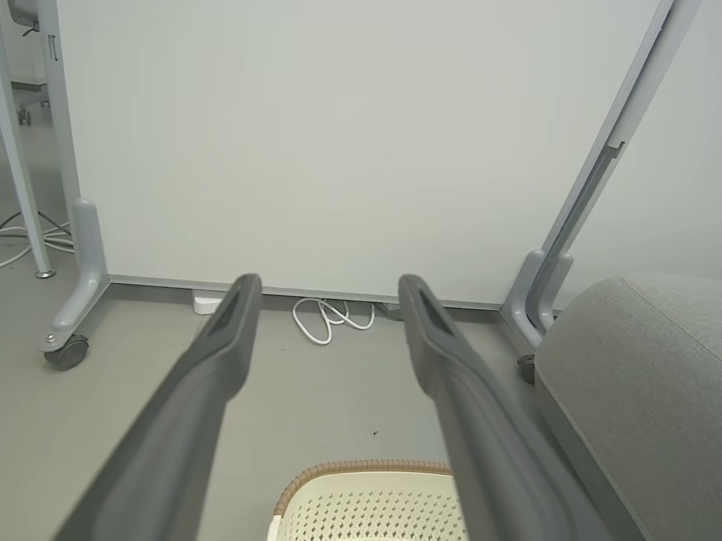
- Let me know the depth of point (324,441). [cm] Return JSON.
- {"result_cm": 60.8}
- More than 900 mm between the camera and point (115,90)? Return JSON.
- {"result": false}
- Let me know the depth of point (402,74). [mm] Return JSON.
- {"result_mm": 609}
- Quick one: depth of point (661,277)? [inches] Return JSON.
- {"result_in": 23.1}
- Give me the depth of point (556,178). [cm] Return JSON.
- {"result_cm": 76.2}
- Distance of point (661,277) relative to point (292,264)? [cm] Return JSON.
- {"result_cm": 64.5}
